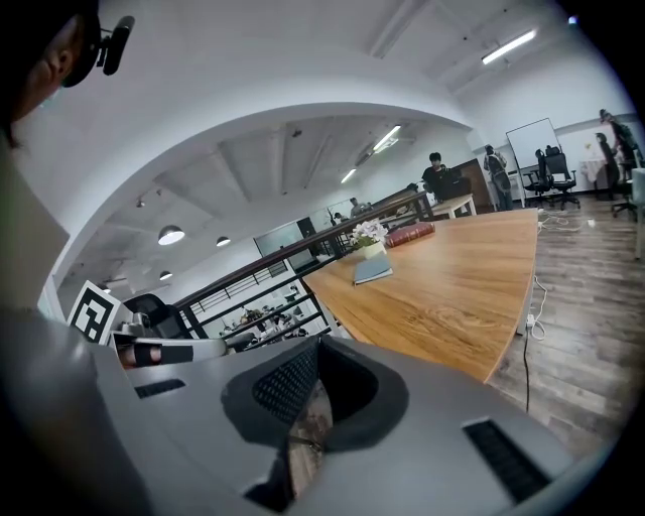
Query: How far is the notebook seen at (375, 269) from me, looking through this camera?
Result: Its depth is about 1.8 feet.
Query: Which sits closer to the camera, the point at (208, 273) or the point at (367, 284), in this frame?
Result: The point at (367, 284) is closer.
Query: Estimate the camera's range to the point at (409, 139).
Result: It's roughly 11.7 feet from the lens.
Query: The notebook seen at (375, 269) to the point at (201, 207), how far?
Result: Close to 17.2 feet.
